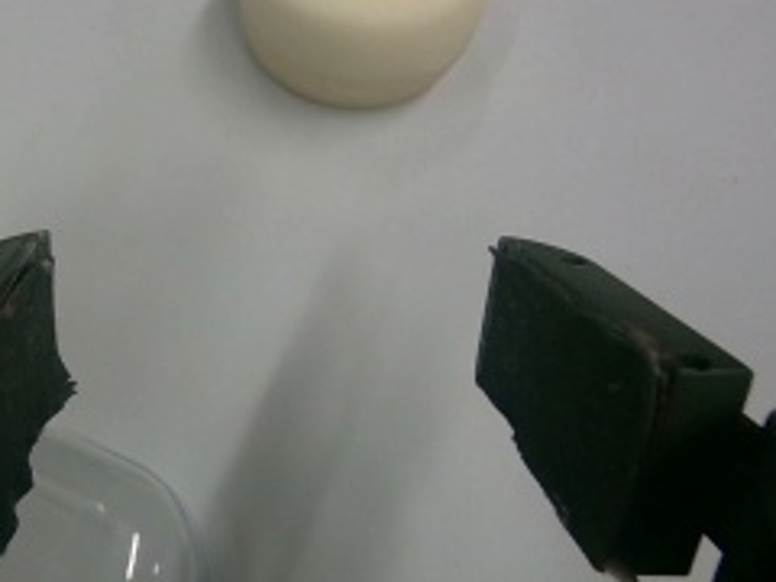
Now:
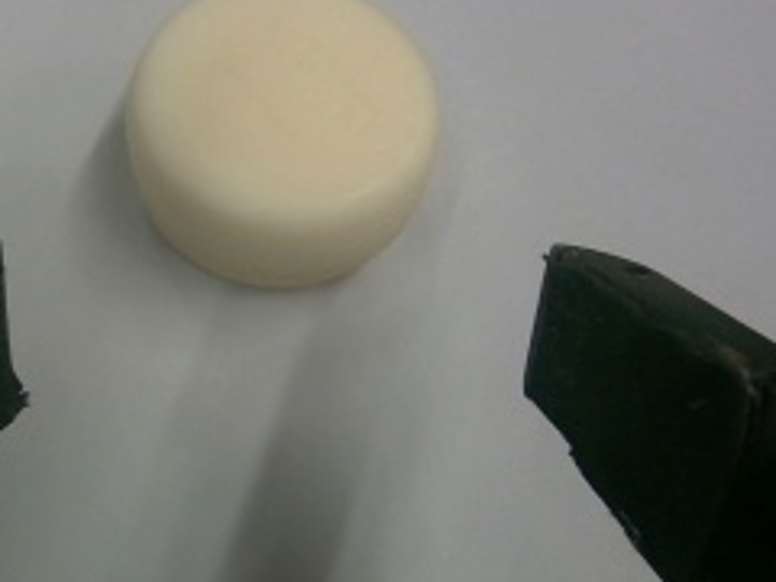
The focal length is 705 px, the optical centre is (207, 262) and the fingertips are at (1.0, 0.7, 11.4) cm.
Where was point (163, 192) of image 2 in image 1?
[266, 6]
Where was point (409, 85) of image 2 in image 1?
out of view
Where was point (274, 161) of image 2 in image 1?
out of view
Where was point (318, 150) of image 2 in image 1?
out of view
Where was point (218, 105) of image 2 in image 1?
out of view
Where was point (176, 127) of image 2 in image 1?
out of view
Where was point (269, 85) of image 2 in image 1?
out of view
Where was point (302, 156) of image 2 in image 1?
out of view
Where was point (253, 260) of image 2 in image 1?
[332, 64]
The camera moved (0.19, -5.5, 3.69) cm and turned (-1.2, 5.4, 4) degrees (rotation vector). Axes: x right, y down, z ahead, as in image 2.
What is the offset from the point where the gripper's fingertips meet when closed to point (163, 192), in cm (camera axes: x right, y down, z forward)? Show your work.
In image 1: (266, 6)
Lens distortion: small
Corrected for the turn = (266, 6) rotated by (1.2, -5.4, -4) degrees = (181, -11)
Parallax in y = -11 - 192 = -203 px
Pixels from centre = -11 - 262 = -273 px
Depth = (focal length * move down - pixels from centre * move ahead) / parallax = (705 * (-5.5) - (-273) * 3.69) / (-203) = (-3877.5 - (-1007.37)) / (-203) = -2870.13 / (-203) = 14.1 cm
Right of the camera = (x - centre x) * depth / focal length = (163 - 207) * 14.1 / 705 = -0.9 cm
Down from the camera = (y - centre y) * depth / focal length = (192 - 262) * 14.1 / 705 = -1.4 cm
Offset = (right, down, depth) - fingertips = (-0.9, -1.4, 14.1) - (1.0, 0.7, 11.4) = (-1.9, -2.1, 2.7) cm
Would closing now pinch that exact spot? no
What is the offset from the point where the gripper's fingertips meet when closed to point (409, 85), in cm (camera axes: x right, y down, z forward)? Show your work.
In image 1: out of view, so can't triangulate
Estimated depth ≈ 14.3 cm
Right of the camera = (x - centre x) * depth / focal length = (409 - 207) * 14.3 / 705 = 4.1 cm
Down from the camera = (y - centre y) * depth / focal length = (85 - 262) * 14.3 / 705 = -3.6 cm
Offset = (right, down, depth) - fingertips = (4.1, -3.6, 14.3) - (1.0, 0.7, 11.4) = (3.1, -4.3, 2.9) cm
Would closing now pinch that exact spot? no
